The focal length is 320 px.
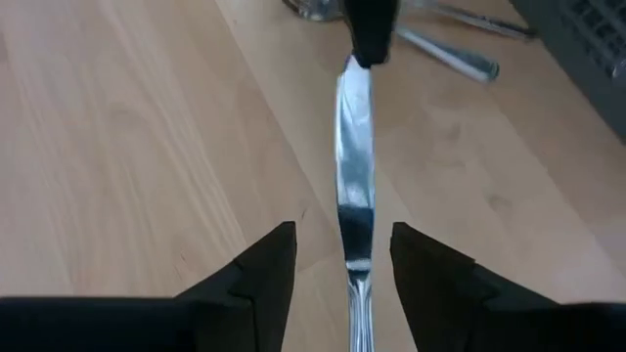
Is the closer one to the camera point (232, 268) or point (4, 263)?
point (232, 268)

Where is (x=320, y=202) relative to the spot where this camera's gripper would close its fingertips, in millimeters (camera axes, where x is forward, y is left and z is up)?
(76, 7, 3)

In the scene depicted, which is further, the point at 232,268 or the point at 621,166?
the point at 621,166

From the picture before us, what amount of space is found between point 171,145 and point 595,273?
25.9cm

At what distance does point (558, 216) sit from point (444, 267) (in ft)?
0.541

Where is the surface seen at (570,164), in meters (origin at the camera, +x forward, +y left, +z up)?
(0.198, -0.163, 0.007)

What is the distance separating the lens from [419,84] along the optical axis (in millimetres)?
214

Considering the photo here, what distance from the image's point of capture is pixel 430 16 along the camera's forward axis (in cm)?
23.4

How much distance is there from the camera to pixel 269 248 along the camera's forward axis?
3.13 inches

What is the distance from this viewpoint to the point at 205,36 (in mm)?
220

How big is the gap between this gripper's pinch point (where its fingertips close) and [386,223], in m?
0.080

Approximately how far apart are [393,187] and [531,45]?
15.6cm

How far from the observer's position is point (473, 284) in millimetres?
63

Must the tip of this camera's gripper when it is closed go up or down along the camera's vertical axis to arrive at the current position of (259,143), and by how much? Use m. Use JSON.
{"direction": "up", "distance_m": 0.039}

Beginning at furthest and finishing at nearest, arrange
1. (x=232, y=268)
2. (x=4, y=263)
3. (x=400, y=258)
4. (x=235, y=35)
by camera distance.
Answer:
(x=235, y=35) > (x=4, y=263) > (x=400, y=258) > (x=232, y=268)

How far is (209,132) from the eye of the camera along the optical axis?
0.197 meters

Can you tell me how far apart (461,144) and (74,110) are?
247 millimetres

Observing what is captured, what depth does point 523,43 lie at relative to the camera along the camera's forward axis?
9.01 inches

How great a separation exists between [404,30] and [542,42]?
0.101 meters

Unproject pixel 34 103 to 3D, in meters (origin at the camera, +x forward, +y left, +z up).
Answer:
(0.198, 0.178, 0.047)

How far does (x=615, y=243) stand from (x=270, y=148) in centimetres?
21.2

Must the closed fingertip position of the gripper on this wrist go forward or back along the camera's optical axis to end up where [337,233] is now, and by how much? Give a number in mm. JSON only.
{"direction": "forward", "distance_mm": 70}

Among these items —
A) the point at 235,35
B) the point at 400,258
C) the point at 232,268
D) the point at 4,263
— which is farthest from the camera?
the point at 235,35

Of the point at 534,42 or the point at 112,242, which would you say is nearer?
the point at 112,242

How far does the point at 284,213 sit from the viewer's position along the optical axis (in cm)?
18.2

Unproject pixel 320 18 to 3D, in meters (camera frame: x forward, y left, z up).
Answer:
(0.229, -0.004, 0.116)

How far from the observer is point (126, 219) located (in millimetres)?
177
